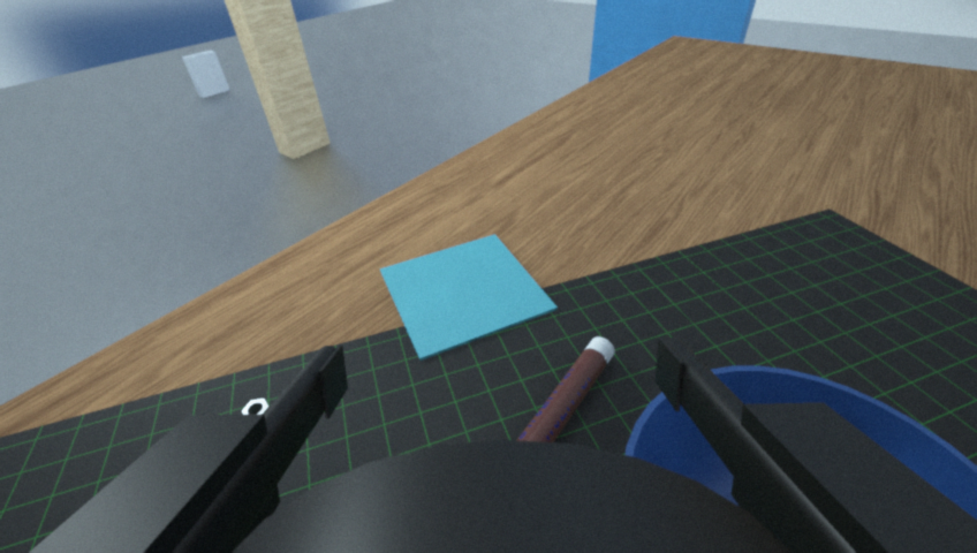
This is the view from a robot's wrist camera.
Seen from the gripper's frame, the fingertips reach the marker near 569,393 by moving four centimetres to the right, six centimetres down and nine centimetres forward.
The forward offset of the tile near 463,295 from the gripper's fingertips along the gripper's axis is nineteen centimetres.
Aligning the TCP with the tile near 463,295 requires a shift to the left.
